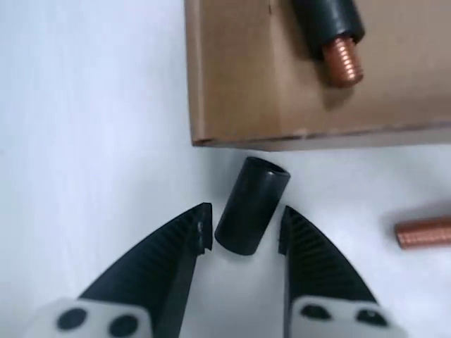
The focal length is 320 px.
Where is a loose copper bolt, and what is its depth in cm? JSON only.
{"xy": [423, 232], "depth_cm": 9.5}
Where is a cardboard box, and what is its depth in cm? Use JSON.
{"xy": [232, 77], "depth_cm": 9.0}
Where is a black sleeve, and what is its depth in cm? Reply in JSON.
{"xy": [251, 204], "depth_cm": 11.5}
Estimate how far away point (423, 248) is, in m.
0.097
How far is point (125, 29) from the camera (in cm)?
16.8
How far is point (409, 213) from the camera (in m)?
0.104
